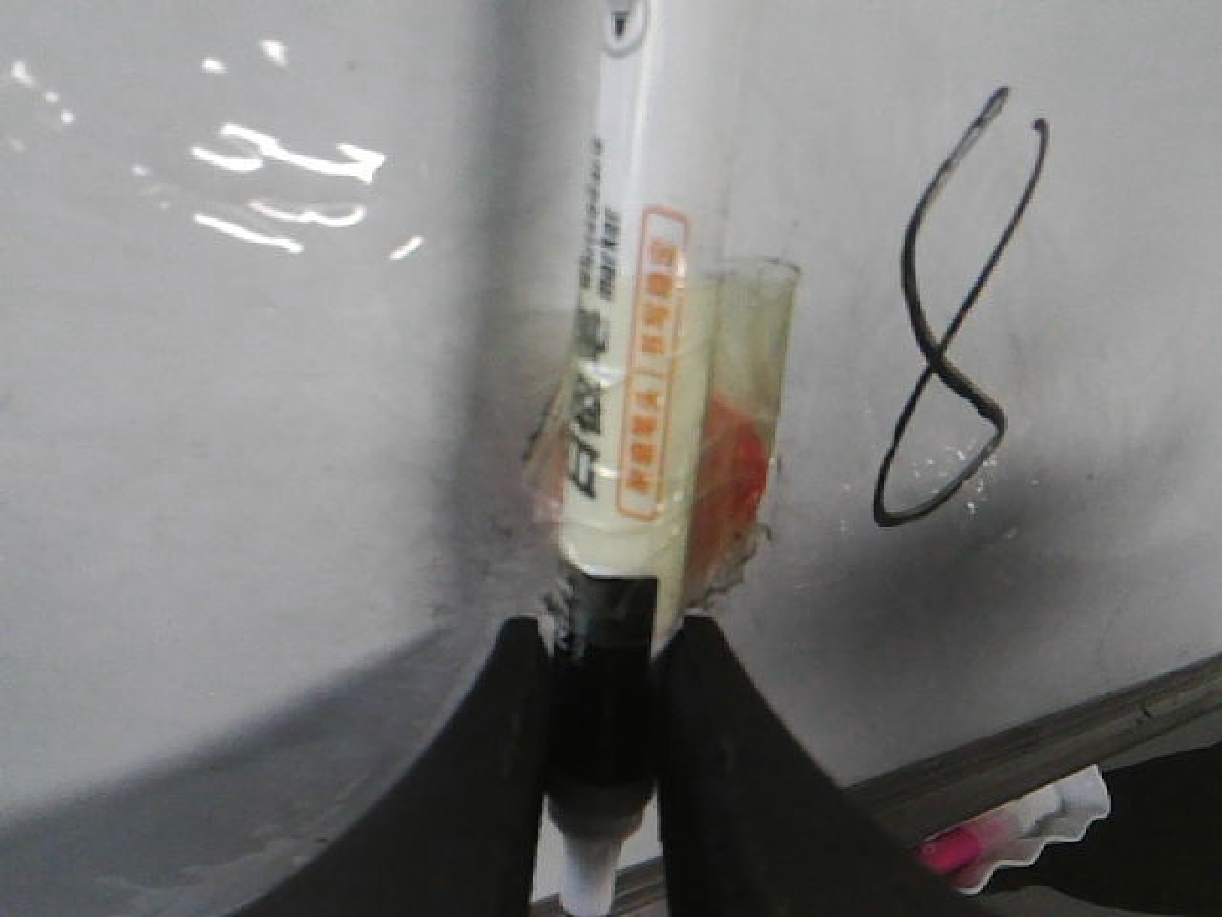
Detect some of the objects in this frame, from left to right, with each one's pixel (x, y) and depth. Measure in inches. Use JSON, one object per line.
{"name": "clear plastic packet", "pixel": [707, 512], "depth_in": 4.9}
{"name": "pink and white object", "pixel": [1014, 833], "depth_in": 18.2}

